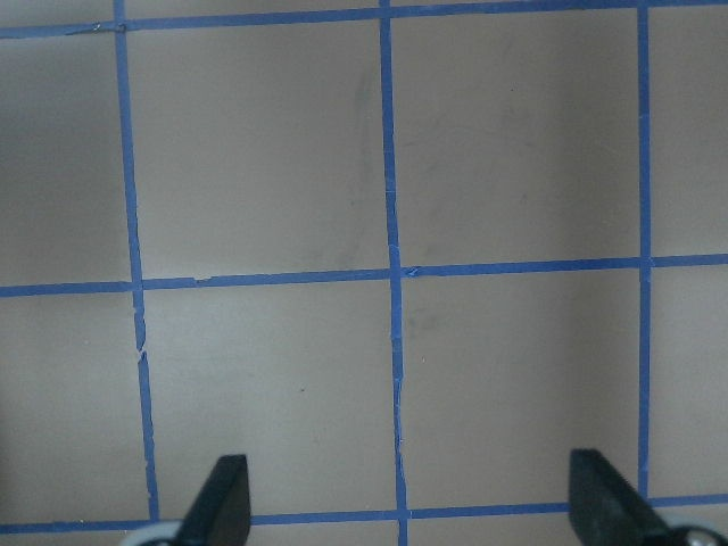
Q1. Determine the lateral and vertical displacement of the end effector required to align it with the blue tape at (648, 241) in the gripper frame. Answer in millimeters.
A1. Right by 251 mm; up by 53 mm

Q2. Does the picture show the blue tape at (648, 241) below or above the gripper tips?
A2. Above

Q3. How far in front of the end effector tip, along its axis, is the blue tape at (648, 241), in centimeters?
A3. 34.7 cm

